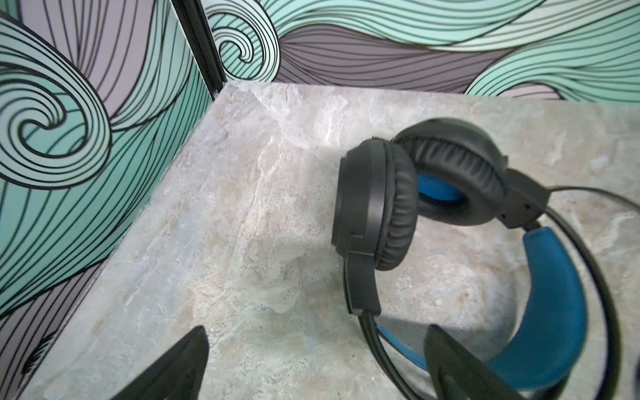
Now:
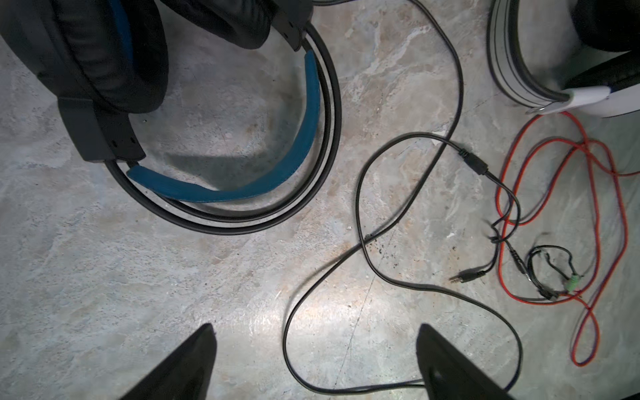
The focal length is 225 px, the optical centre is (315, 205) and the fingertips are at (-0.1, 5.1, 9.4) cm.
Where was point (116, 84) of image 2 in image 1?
[403, 244]
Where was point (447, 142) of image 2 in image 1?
out of view
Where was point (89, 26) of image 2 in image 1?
[410, 202]
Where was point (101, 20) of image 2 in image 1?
[417, 199]
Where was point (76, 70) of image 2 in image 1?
[387, 230]
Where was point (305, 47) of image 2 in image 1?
[527, 226]
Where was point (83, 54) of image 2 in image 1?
[399, 220]
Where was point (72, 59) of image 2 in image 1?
[389, 223]
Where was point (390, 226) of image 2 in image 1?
out of view
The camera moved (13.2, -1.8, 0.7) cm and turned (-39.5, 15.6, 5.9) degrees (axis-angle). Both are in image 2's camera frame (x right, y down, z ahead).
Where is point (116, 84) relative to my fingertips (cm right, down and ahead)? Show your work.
Match in image 1: (403, 244)
Lens distortion: small
With the camera's turn undone = (403, 244) rotated by (39.5, -15.6, -5.9) degrees = (338, 72)
Shift in x = 338 - 116 = 222 px
Pixels from centre = 338 - 315 = 23 px
Depth = (focal length * move right - pixels from centre * move ahead) / shift = (225 * 13.2 - 23 * 0.7) / 222 = (2970 - 16.1) / 222 = 2953.9 / 222 = 13.3 cm
Right of the camera ≈ -11.8 cm
Down from the camera ≈ -6.7 cm
From the fingertips = (right, down, depth) - fingertips = (-11.8, -6.7, 13.3) - (-0.1, 5.1, 9.4) = (-11.7, -11.8, 3.9) cm
Would closing now pinch that exact spot? no
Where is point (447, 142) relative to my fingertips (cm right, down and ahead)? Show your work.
Match in image 1: out of view, so can't triangulate
Estimated depth ≈ 25.4 cm
Right of the camera ≈ 15.0 cm
Down from the camera ≈ -6.7 cm
From the fingertips = (right, down, depth) - fingertips = (15.0, -6.7, 25.4) - (-0.1, 5.1, 9.4) = (15.1, -11.8, 16.0) cm
Would closing now pinch that exact spot? no
